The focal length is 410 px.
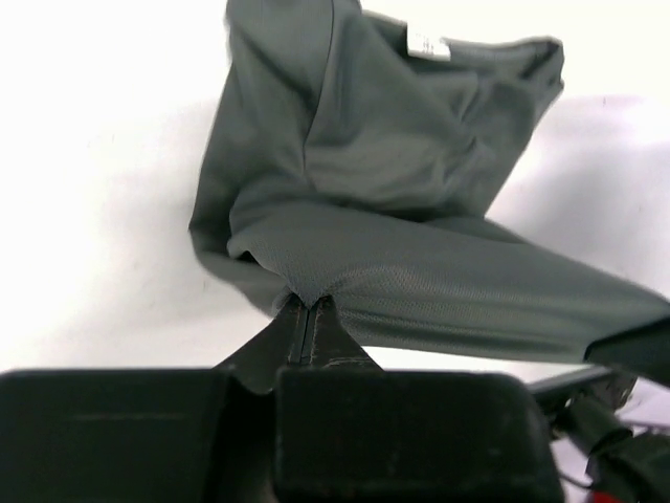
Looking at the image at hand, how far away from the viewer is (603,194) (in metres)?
0.371

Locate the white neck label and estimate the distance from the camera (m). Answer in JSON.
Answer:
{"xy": [427, 44], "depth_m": 0.256}

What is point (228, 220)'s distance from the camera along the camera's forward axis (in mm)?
274

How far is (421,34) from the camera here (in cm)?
25.7

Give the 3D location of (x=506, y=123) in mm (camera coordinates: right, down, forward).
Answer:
(130, -96, 296)

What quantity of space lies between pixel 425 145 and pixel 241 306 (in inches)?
7.08

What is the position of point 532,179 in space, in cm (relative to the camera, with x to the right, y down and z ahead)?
(17.1, -6.3, 33.9)

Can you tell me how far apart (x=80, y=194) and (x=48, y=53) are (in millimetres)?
76

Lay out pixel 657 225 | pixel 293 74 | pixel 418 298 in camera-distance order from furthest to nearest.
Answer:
1. pixel 657 225
2. pixel 293 74
3. pixel 418 298

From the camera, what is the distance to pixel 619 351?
21.7 cm

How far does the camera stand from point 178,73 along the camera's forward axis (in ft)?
0.763

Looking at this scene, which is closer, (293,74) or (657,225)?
(293,74)

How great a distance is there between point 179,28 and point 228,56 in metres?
0.029

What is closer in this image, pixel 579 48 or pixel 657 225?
pixel 579 48

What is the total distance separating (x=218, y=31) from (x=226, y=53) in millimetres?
12

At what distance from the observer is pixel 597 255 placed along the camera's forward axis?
0.406 metres

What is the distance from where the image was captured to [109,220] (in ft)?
0.846

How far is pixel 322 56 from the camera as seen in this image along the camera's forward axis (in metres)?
0.240
